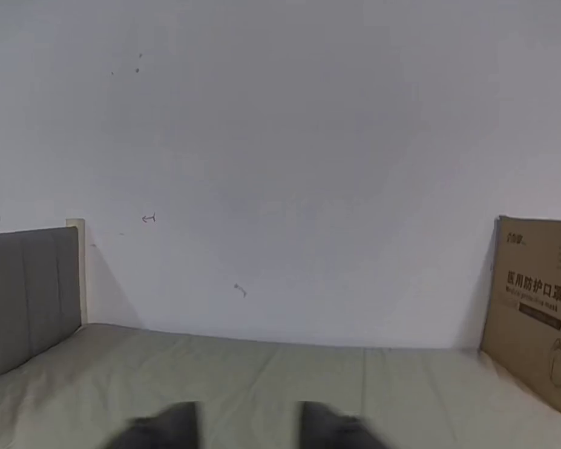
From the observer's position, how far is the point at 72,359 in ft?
2.63

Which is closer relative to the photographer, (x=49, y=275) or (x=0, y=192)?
(x=49, y=275)

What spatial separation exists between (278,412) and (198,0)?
1.39m

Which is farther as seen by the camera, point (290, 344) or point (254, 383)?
point (290, 344)

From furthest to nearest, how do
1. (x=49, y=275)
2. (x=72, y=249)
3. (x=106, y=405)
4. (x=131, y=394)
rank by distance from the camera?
(x=72, y=249) → (x=49, y=275) → (x=131, y=394) → (x=106, y=405)

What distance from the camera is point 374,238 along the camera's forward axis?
3.814 ft

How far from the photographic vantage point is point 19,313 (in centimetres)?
74.6

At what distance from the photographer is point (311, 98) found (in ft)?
3.76

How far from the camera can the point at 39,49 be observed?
44.31 inches

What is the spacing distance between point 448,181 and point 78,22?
5.224 feet

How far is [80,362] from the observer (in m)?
0.79

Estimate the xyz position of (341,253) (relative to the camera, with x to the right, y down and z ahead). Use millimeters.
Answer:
(209, 98, 1163)

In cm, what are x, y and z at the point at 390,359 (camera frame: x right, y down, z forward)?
(36.8, 43.2, 103.7)

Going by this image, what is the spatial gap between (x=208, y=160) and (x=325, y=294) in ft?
2.01

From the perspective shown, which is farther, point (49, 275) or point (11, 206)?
point (11, 206)

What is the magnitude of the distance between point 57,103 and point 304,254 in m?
1.14

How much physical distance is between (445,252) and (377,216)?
0.29m

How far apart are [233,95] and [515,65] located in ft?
3.81

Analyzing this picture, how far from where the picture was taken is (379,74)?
1141 mm

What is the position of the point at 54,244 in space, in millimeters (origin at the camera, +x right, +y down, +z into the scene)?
(-719, 52, 944)

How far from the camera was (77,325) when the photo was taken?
3.495 feet

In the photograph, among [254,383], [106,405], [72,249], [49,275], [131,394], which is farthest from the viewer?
[72,249]

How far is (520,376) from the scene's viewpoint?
87.9 centimetres
